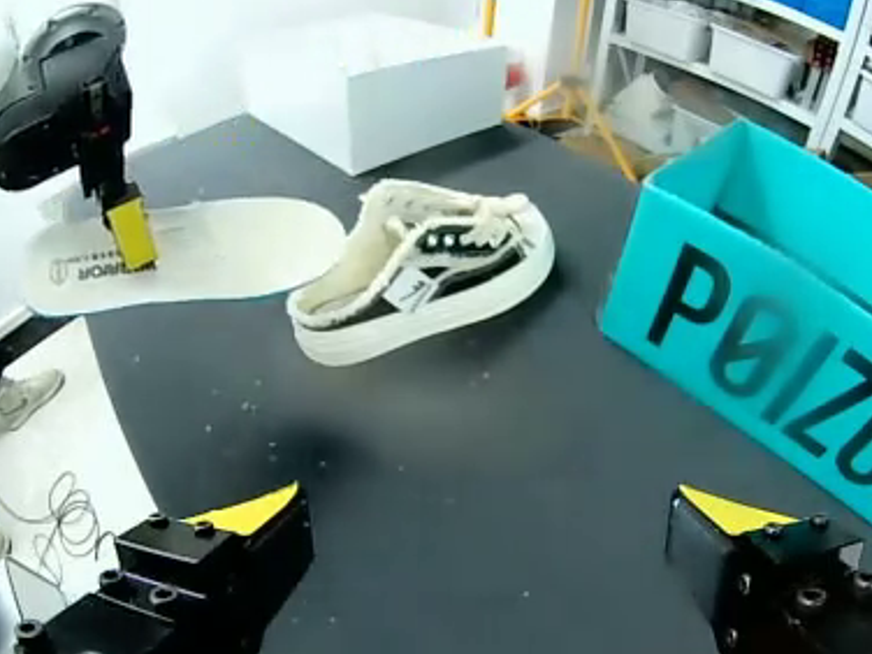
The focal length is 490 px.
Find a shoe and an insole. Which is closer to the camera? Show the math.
Shoe: at (425, 267), depth ~ 38.6 cm
Insole: at (202, 251), depth ~ 26.7 cm
Depths: 26.7 < 38.6
Answer: insole
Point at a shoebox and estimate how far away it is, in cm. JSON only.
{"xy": [817, 379], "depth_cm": 29.9}
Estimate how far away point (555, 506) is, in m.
0.319
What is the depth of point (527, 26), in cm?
207.4
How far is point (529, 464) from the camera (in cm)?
34.1
